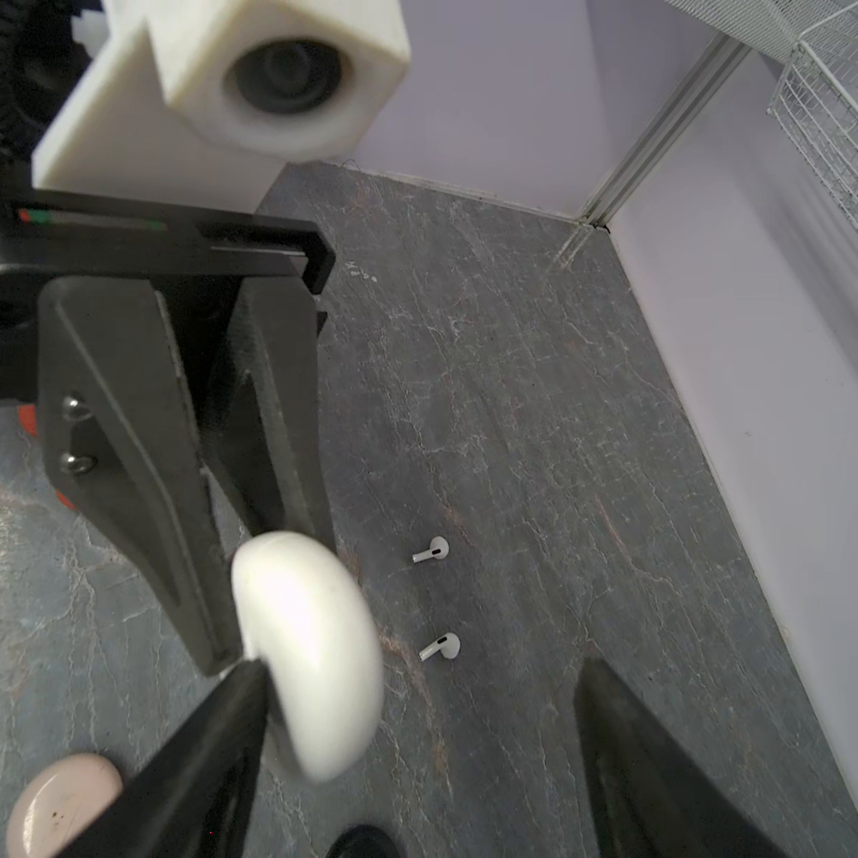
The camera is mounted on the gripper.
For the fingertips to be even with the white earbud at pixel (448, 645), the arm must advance 0.190 m.
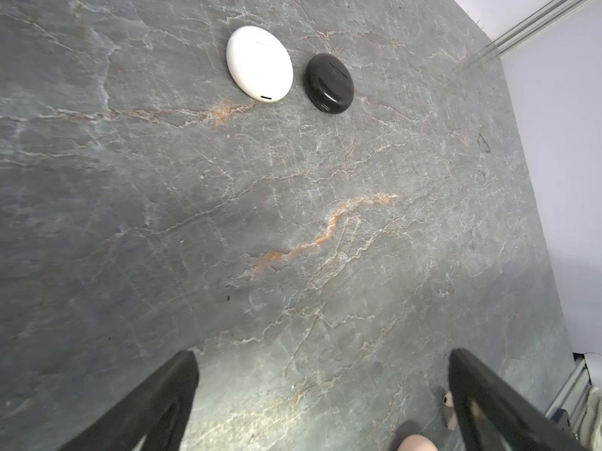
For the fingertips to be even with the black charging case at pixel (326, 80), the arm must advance 0.182 m.
